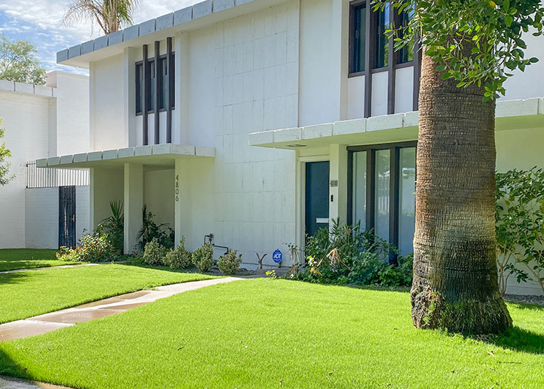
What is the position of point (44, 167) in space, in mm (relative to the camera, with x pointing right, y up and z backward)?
(-7637, 907, -21227)

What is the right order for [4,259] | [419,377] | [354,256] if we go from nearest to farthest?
[419,377]
[354,256]
[4,259]

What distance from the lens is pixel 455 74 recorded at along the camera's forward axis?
5.79 m

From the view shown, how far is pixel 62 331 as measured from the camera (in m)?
8.01

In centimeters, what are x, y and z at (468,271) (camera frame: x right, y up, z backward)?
(217, -86, -709)

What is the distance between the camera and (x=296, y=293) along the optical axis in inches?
425

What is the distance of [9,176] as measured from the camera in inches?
1011

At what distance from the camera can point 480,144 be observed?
7237 mm

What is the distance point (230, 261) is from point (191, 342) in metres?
7.47

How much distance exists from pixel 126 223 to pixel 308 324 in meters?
12.3

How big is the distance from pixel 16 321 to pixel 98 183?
40.4 feet

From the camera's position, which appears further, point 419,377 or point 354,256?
point 354,256

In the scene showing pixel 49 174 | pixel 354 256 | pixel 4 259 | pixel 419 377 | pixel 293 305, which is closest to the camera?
pixel 419 377

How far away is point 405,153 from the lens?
13065 mm

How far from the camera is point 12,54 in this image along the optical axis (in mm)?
41848

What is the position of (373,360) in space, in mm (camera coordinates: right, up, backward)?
(981, -1604, -6169)

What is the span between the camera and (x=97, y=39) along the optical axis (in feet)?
65.9

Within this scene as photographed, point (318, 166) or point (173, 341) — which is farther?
point (318, 166)

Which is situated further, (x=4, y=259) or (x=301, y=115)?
(x=4, y=259)

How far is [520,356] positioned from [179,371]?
3319 mm

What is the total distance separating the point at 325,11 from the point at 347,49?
1.12 m

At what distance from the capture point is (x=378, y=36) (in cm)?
1352

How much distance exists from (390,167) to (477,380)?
26.4ft
